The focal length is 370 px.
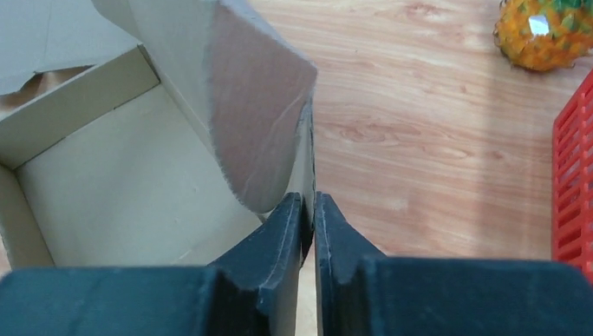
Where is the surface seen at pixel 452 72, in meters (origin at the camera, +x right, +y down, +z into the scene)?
(0.177, -0.108, 0.413)

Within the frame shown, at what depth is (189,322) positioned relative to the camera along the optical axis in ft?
0.105

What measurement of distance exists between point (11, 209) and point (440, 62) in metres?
0.462

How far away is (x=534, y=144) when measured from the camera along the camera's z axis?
0.372 m

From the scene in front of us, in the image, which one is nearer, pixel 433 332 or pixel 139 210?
pixel 433 332

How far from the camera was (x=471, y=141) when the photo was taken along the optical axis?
0.378 metres

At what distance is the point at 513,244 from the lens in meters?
0.334

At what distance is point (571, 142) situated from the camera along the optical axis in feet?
1.039

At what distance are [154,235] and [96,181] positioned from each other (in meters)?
0.090

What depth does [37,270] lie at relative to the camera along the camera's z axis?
3.6cm

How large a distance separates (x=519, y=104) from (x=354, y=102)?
0.179m

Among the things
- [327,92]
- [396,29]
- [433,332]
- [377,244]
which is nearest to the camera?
[433,332]

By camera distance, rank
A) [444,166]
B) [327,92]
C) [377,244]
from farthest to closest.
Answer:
1. [327,92]
2. [444,166]
3. [377,244]

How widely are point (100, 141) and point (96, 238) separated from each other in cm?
10.8

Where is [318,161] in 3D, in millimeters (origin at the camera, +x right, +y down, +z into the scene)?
(23, -7, 380)

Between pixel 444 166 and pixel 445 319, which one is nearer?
pixel 445 319

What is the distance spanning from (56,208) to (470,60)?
472mm

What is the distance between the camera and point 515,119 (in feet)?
1.263

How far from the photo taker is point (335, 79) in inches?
16.52

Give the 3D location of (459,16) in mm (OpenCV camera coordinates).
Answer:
(201, -187, 447)

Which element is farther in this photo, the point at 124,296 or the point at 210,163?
the point at 210,163

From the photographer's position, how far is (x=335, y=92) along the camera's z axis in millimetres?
412

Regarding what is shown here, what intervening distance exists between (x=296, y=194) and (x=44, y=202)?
13.77 inches
